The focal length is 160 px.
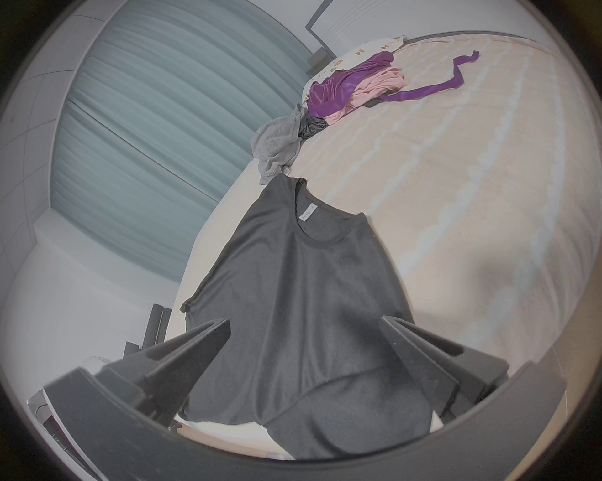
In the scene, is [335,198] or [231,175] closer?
[335,198]

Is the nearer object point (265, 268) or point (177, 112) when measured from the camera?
point (265, 268)

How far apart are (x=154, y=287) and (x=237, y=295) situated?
2621mm

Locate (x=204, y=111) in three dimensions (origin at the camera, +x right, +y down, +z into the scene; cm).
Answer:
(-84.0, -112.2, 105.8)

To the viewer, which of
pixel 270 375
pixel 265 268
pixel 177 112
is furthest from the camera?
pixel 177 112

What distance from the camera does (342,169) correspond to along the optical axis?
24.9cm

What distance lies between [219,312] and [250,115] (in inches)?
61.82

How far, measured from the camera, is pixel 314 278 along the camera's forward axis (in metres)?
0.181

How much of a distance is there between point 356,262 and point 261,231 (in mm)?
221

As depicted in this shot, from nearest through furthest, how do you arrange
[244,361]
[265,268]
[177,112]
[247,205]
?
1. [244,361]
2. [265,268]
3. [247,205]
4. [177,112]

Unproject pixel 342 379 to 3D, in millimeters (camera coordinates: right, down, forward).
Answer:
(34, 110, 103)

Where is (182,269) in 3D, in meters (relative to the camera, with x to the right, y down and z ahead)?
(-1.744, 0.433, 2.063)

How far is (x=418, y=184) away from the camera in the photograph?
5.58 inches

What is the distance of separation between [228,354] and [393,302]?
0.256m

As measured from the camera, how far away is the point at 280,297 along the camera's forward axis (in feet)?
0.655

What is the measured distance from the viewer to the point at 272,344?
0.556 feet

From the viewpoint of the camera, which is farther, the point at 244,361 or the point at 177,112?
the point at 177,112

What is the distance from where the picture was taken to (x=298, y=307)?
0.175 meters

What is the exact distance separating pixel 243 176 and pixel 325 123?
74.5 cm

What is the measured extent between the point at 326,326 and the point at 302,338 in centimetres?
3.1

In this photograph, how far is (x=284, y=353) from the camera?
154 mm

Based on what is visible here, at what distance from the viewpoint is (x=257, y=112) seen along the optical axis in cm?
119.6

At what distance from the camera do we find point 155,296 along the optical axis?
1766mm
